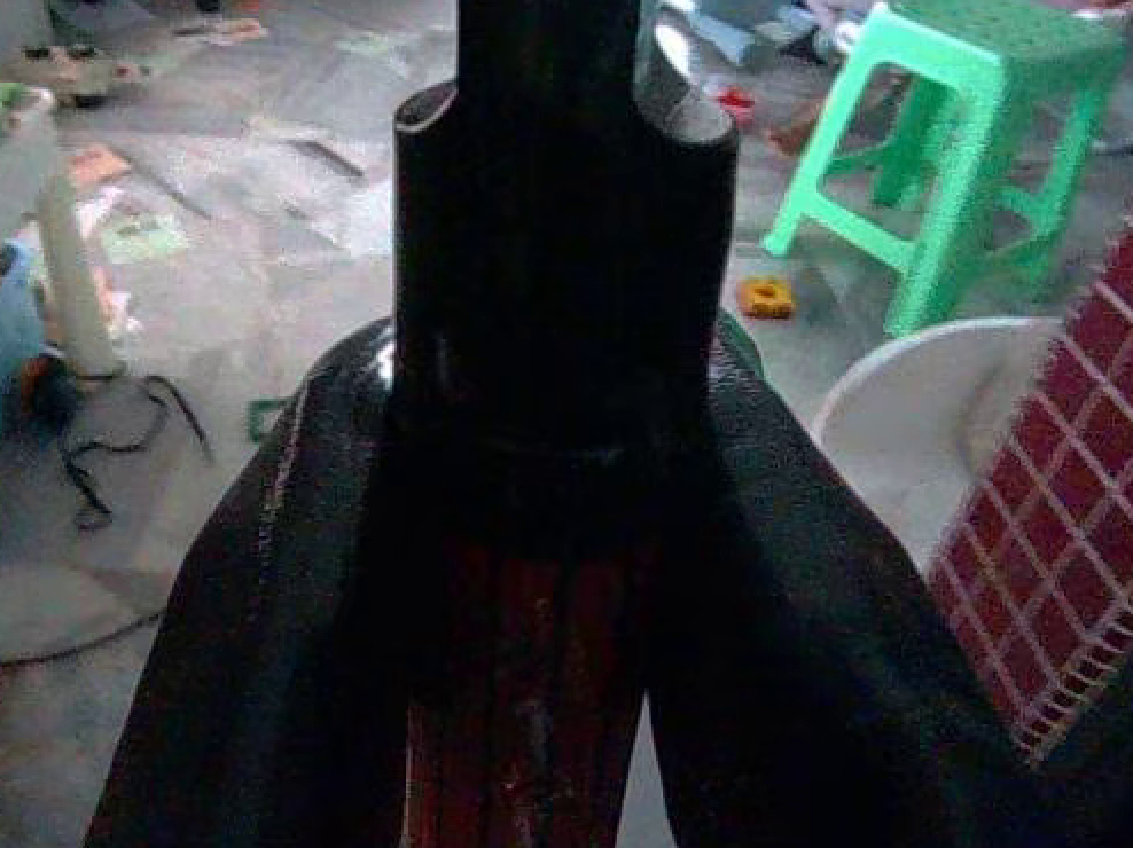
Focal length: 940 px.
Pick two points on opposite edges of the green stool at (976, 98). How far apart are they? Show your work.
Real size ≈ 41.9 cm
Opposite edges: (899, 271), (1020, 2)
Size in pixels = √((1020 − 899)² + (271 − 2)²) = 295 px
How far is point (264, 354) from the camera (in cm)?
133.1
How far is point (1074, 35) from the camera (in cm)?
124.6
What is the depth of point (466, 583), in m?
0.070
